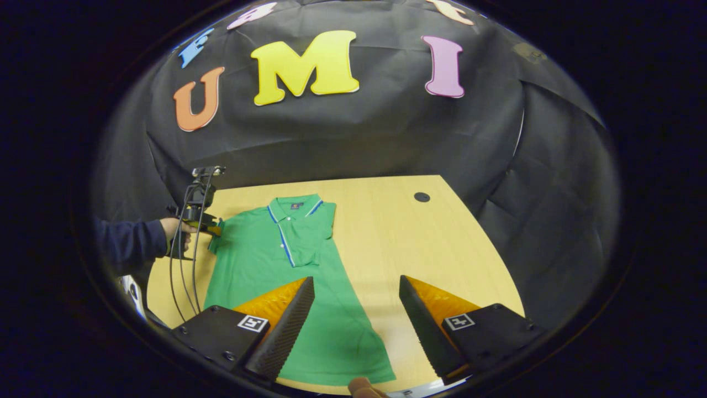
Is the gap between the camera and the black cloth wall at (x=386, y=138) smaller than 30 cm? True or false?
false
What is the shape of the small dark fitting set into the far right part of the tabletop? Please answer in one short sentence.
It appears round.
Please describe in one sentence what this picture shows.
A green polo shirt lies on a light wooden table in front of a gripper, while a person at the left holds another device near the sleeve and colourful letters hang on a black backdrop.
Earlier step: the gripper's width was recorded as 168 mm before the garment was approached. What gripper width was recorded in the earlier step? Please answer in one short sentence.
The recorded gripper width was 168 mm.
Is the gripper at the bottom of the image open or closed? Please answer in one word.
Open
